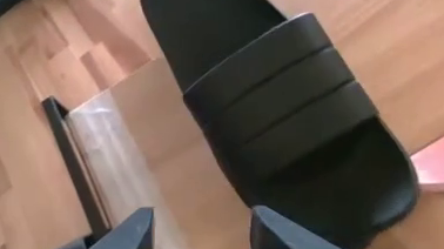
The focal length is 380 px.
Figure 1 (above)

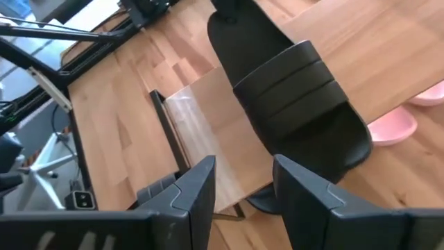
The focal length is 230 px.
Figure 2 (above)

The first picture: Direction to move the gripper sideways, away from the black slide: left.
